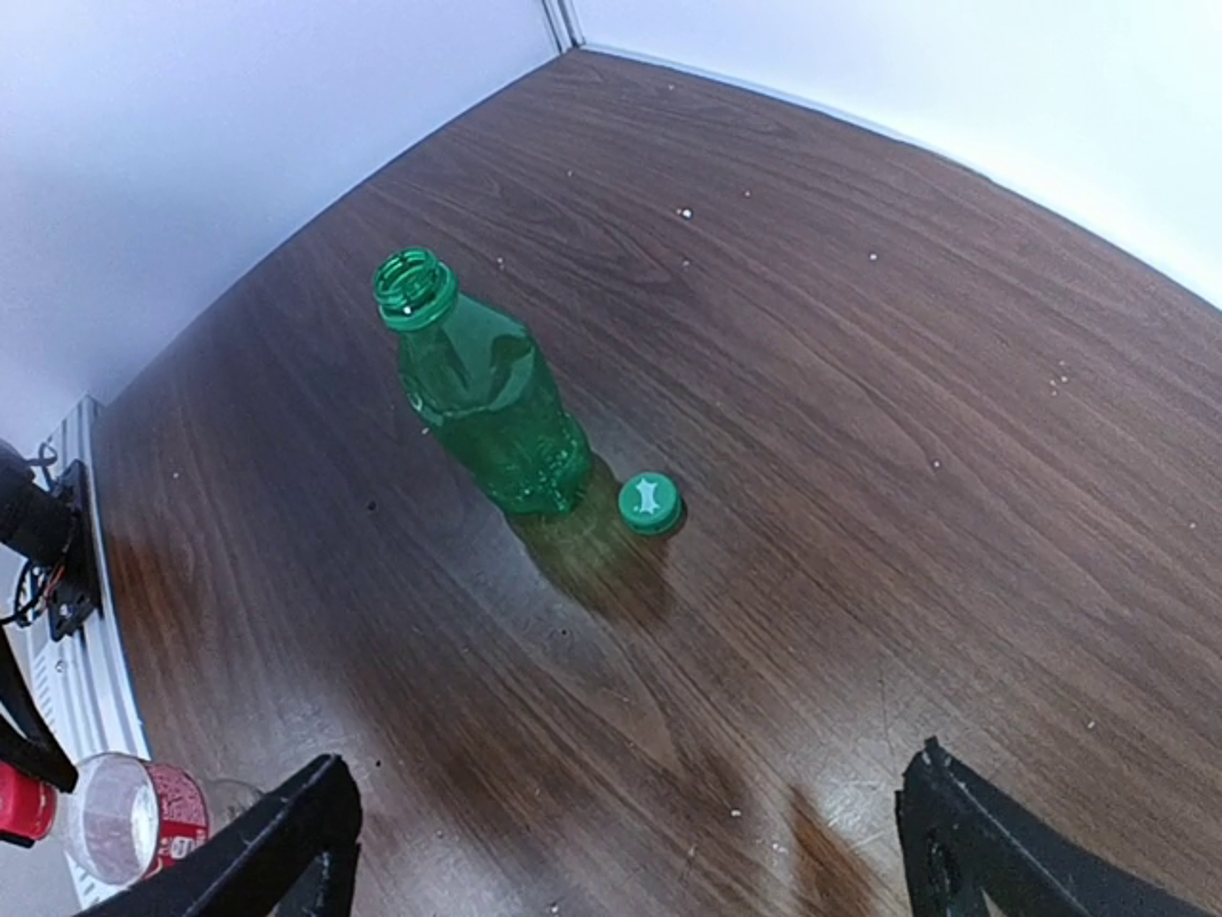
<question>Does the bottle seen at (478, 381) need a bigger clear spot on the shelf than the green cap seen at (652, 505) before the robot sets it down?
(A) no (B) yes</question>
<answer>(B)</answer>
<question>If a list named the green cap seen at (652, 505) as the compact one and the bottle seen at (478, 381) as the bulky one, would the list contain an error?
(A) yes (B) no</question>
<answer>(B)</answer>
